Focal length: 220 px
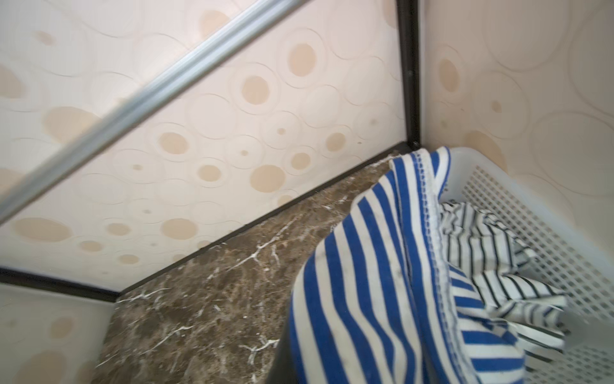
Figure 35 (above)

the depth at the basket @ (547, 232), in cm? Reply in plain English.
Its depth is about 31.6 centimeters.
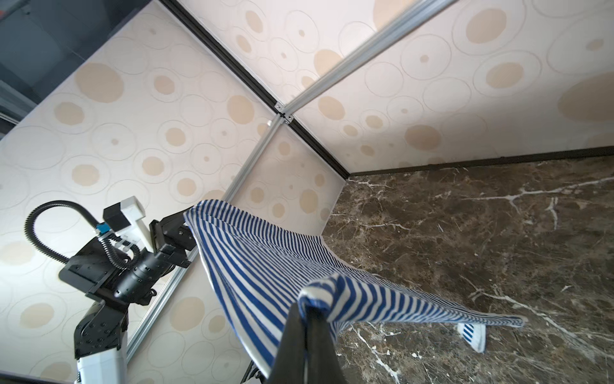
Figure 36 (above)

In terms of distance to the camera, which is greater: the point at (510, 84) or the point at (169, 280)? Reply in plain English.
My answer is the point at (169, 280).
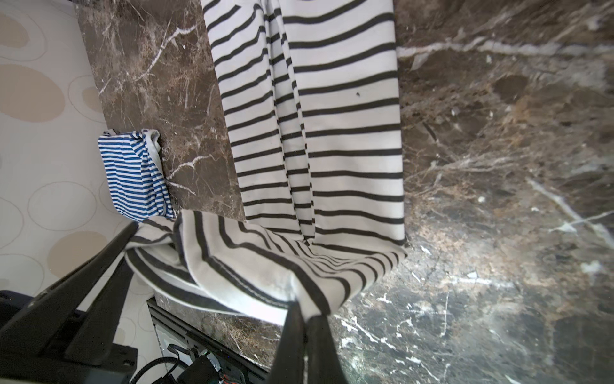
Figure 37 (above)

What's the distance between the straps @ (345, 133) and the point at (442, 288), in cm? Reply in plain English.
The distance is about 15.2 centimeters.
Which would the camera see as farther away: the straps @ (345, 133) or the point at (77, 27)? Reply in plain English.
The point at (77, 27) lies farther out.
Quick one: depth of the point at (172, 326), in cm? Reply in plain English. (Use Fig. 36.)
I'd say 70.3 centimeters.
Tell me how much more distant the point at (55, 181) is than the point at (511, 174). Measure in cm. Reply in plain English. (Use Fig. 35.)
Roughly 10.1 centimeters.
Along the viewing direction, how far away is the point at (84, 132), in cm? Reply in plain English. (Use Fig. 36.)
I'd estimate 59.5 centimeters.
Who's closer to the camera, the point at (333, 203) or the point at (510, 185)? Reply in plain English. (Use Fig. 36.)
That would be the point at (510, 185).
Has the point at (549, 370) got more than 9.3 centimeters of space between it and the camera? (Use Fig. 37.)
yes
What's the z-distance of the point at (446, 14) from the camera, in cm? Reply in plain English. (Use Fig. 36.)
Roughly 40.4 centimeters.
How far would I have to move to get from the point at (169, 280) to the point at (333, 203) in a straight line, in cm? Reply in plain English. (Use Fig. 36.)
That's roughly 72.0 centimeters.
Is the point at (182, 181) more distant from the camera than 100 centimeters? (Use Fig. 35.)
no
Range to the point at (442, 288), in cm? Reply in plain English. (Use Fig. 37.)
18.6 centimeters or so.
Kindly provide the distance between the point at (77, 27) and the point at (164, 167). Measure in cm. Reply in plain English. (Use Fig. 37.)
About 43.3 centimeters, straight-line.
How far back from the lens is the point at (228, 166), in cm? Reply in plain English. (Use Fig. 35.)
Maybe 57.5 centimeters.
